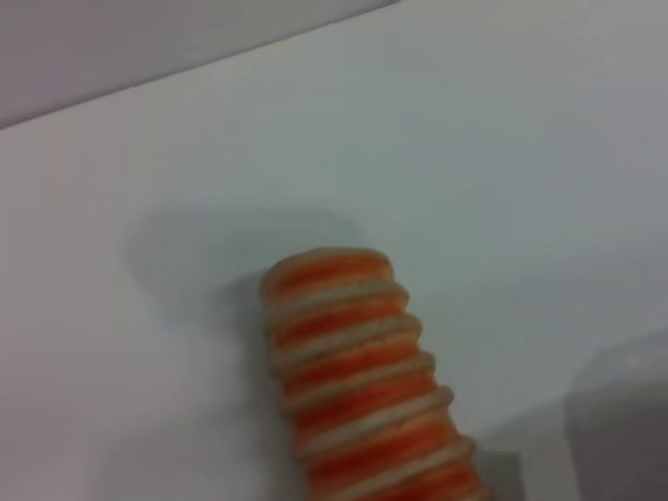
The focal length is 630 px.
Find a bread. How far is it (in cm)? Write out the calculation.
Position in the image: (365, 387)
Endpoints: (283, 412), (434, 363)
Size in the image = sqrt((434 - 283)^2 + (412 - 363)^2) = 159 px
Real size ≈ 5.9 cm
Distance from the camera = focal length * real size / size in the image = 630 * 5.9 / 159 = 23.4 cm
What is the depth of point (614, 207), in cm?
30.0
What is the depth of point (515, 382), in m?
0.27
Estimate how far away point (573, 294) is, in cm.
28.3
